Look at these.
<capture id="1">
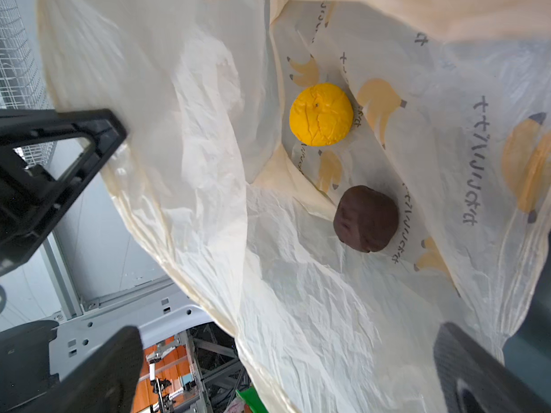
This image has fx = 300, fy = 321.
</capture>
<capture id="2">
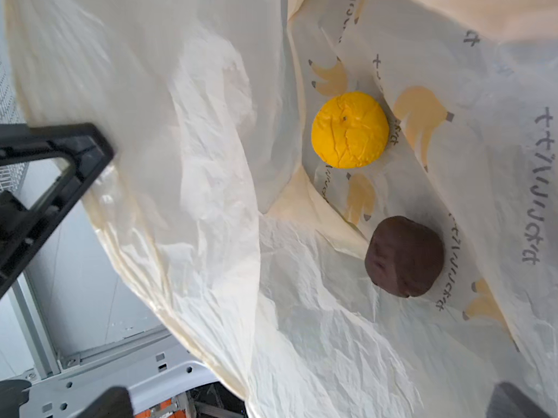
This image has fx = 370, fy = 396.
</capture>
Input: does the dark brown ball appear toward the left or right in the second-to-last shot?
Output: right
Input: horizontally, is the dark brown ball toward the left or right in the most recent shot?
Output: right
